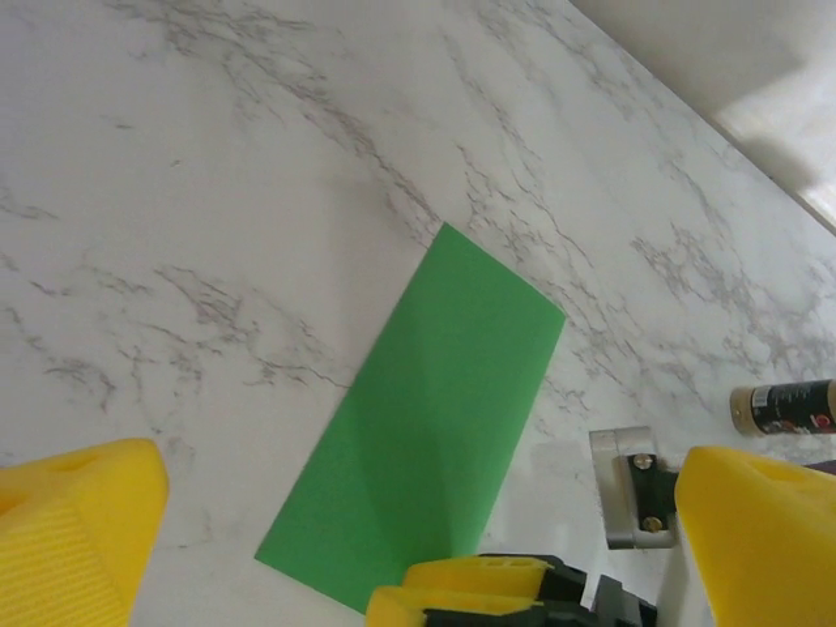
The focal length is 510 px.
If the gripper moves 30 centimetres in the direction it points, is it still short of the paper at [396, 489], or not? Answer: no
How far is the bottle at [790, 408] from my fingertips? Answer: 36.9 centimetres
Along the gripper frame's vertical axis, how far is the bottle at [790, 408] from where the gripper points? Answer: down by 16.0 centimetres
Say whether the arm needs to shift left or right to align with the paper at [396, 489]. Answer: left
